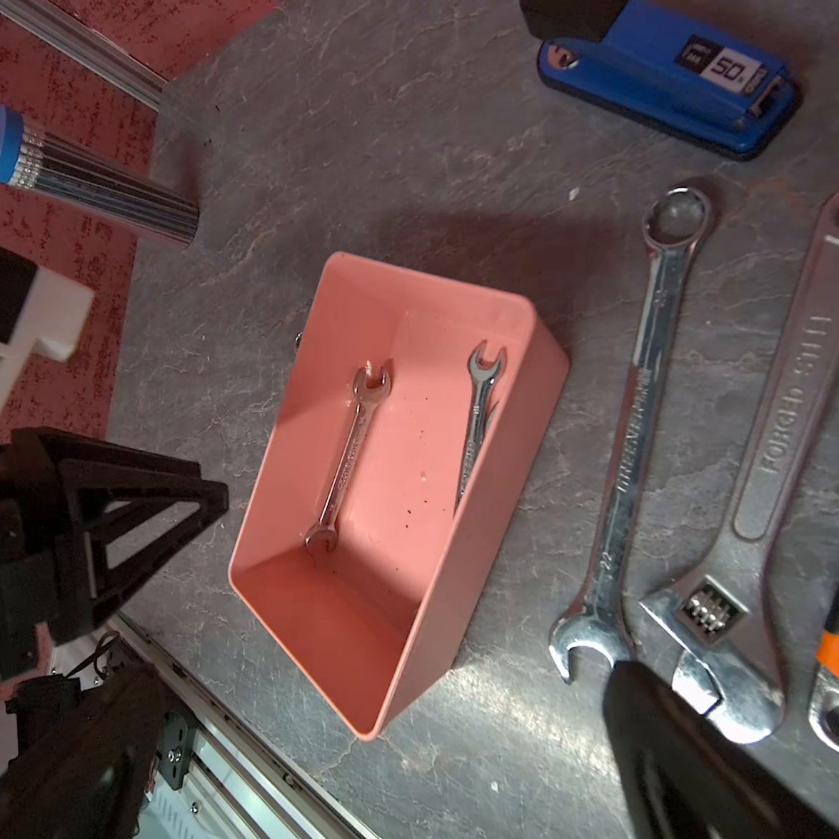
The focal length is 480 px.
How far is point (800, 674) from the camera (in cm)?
21.5
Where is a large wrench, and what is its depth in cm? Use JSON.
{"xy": [590, 626], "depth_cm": 26.6}
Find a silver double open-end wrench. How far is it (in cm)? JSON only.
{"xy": [319, 543], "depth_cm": 39.2}
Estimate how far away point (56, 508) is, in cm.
18.9
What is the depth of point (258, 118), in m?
0.55
